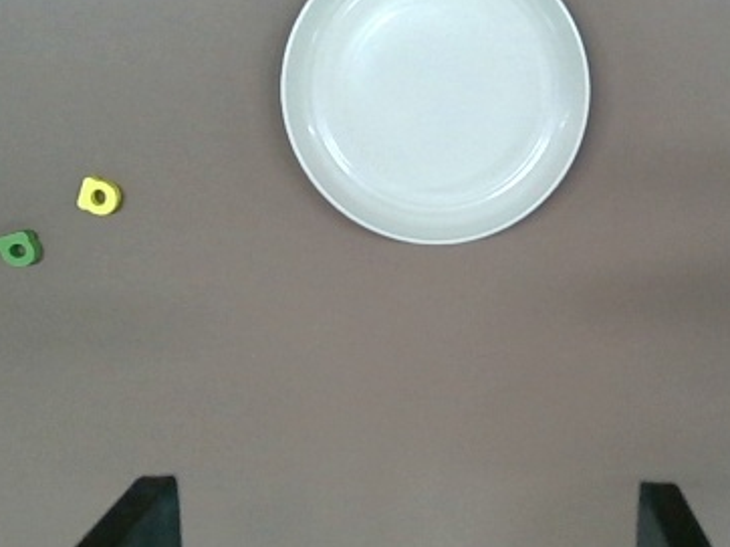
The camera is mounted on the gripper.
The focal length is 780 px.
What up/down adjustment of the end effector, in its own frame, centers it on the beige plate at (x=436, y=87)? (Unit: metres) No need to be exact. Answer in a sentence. It's 0.10 meters up.
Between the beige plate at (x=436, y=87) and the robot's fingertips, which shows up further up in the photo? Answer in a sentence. In the photo, the beige plate at (x=436, y=87) appears further up.
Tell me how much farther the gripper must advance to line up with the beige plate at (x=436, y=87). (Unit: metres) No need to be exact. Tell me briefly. Around 0.37 meters forward.
